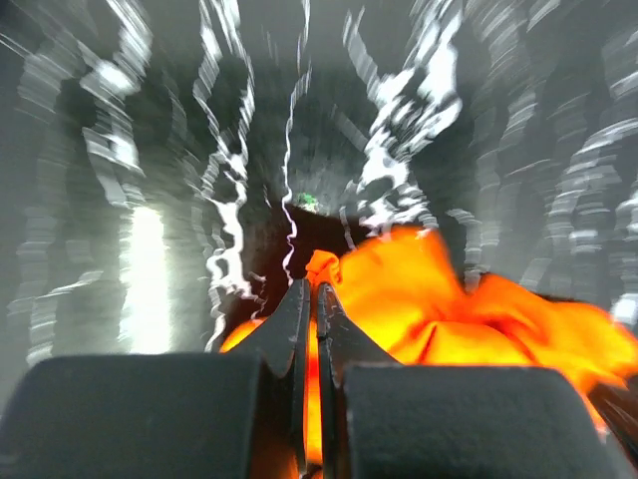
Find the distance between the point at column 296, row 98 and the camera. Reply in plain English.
The point at column 296, row 98 sits about 235 mm away.
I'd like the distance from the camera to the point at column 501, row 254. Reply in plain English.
It's roughly 286 mm from the lens.
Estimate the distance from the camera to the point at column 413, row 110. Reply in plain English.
Around 250 mm.
